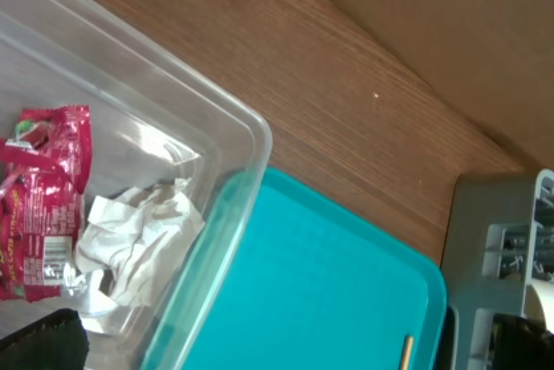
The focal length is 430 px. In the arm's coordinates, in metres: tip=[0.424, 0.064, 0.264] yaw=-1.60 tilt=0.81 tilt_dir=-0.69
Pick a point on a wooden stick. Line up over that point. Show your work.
Wooden stick: pixel (410, 338)
Where the gripper would land: (101, 272)
Offset right in the image ~ 0.321 m
Offset up in the image ~ -0.081 m
Image right, in the arm's axes = (cos(yaw), sin(yaw)) = (cos(-1.60), sin(-1.60)) = (-0.029, -1.000)
Image up, in the arm's axes = (-sin(yaw), cos(yaw)) = (1.000, -0.029)
Move = offset right * image right + offset up * image up = 0.321 * (-0.029, -1.000) + (-0.081) * (1.000, -0.029) = (-0.090, -0.319) m
New position = tip + move = (0.424, 0.064) + (-0.090, -0.319) = (0.334, -0.255) m
Distance to move = sqrt((-0.090)**2 + (-0.319)**2) = 0.331 m
Already lined up (within 0.02 m)? 0.331 >= 0.02, so no
